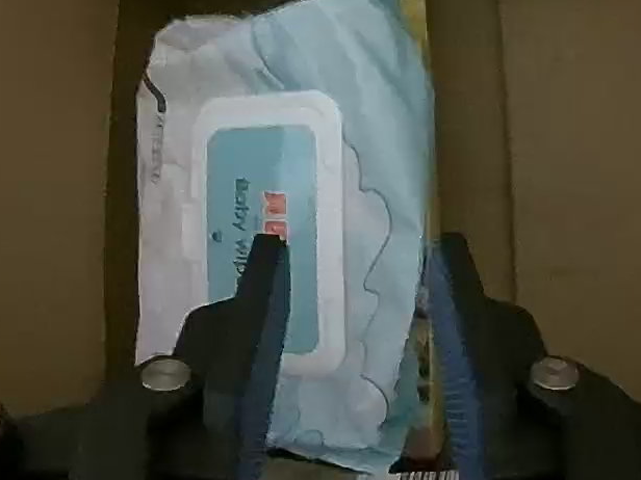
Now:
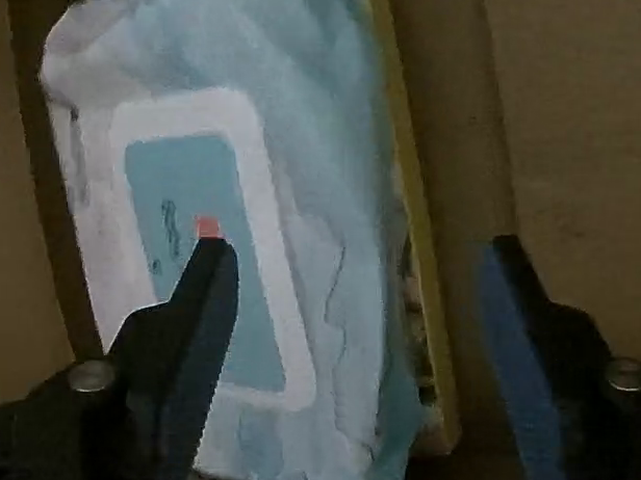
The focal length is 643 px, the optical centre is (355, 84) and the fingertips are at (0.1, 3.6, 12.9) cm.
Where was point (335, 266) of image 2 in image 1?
[381, 241]
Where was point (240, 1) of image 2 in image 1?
[345, 24]
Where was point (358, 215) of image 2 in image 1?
[409, 199]
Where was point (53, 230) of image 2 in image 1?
[116, 204]
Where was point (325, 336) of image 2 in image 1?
[361, 302]
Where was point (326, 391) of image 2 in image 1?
[353, 352]
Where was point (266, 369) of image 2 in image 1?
[304, 333]
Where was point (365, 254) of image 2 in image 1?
[410, 230]
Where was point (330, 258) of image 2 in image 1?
[378, 234]
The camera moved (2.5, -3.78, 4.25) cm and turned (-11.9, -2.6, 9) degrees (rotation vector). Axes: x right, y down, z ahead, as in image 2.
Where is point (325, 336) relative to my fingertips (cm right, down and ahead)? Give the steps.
Same point in image 1: (361, 302)
Lens distortion: significant, but it mostly cancels in the depth
With the camera's turn undone = (361, 302) rotated by (11.9, 2.6, -9) degrees = (412, 156)
Shift in y = 156 − 336 = -180 px
Pixels from centre = 156 − 84 = 72 px
Depth = (focal length × move down − pixels from centre × move ahead) ÷ shift = (643 × (-3.78) − 72 × 4.25) ÷ (-180) = (-2430.54 − 306) ÷ (-180) = -2736.54 ÷ (-180) = 15.2 cm
Right of the camera ≈ -0.8 cm
Down from the camera ≈ 6.3 cm
From the fingertips = (right, down, depth) − fingertips = (-0.8, 6.3, 15.2) − (0.1, 3.6, 12.9) = (-0.9, 2.7, 2.3) cm
Would closing now pinch that exact spot? no
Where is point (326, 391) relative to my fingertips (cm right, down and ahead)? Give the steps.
Same point in image 1: (353, 352)
Lens distortion: significant, but it mostly cancels in the depth
With the camera's turn undone = (353, 352) rotated by (11.9, 2.6, -9) degrees = (411, 202)
Shift in y = 202 − 391 = -189 px
Pixels from centre = 202 − 84 = 118 px
Depth = (focal length × move down − pixels from centre × move ahead) ÷ shift = (643 × (-3.78) − 118 × 4.25) ÷ (-189) = (-2430.54 − 501.5) ÷ (-189) = -2932.04 ÷ (-189) = 15.5 cm
Right of the camera ≈ -0.8 cm
Down from the camera ≈ 8.1 cm
From the fingertips = (right, down, depth) − fingertips = (-0.8, 8.1, 15.5) − (0.1, 3.6, 12.9) = (-0.9, 4.5, 2.6) cm
Would closing now pinch that exact spot? no
